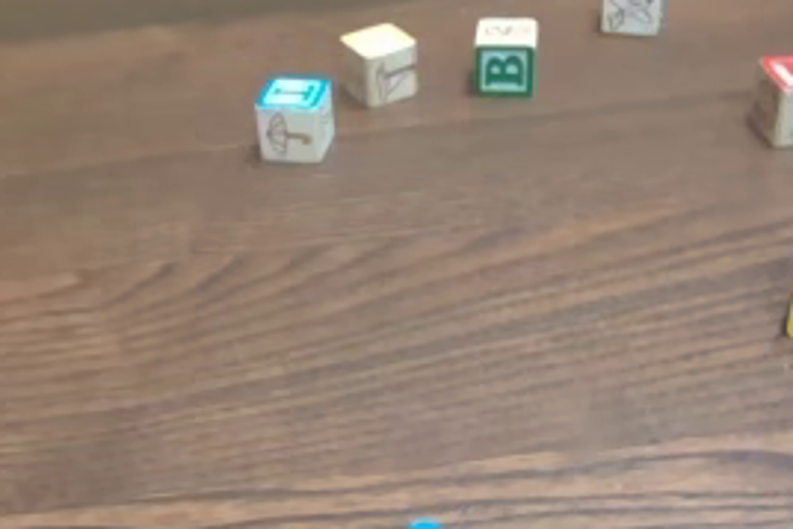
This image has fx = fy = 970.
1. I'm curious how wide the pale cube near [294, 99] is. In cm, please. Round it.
roughly 3 centimetres
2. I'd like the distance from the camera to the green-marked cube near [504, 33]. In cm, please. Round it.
Somewhere near 49 centimetres.
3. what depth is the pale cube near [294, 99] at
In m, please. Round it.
Around 0.45 metres.
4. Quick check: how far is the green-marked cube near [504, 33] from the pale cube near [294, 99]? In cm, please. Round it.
Close to 12 centimetres.
